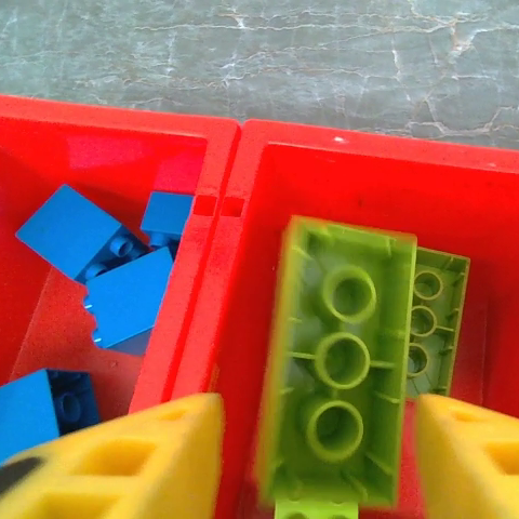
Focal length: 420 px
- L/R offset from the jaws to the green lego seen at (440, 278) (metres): right 0.052
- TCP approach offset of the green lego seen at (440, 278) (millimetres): 91
